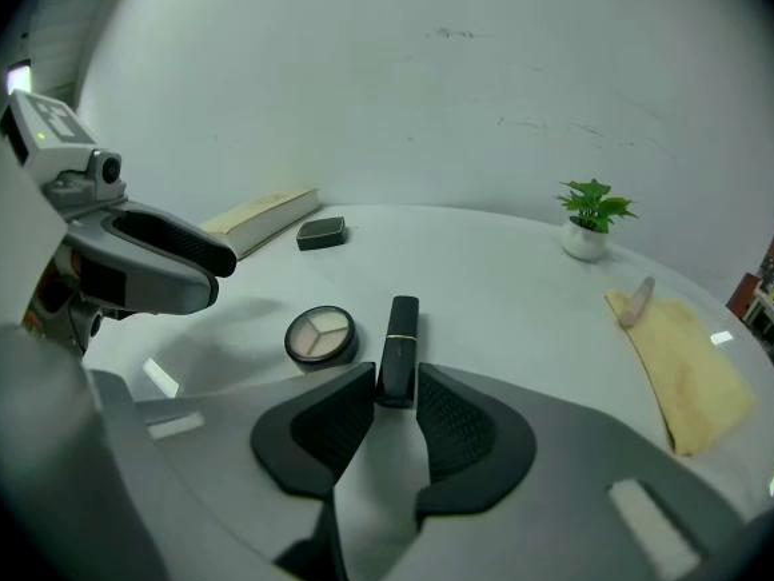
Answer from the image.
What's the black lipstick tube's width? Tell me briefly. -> 19 millimeters, roughly.
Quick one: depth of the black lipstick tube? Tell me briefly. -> 91 millimeters, roughly.
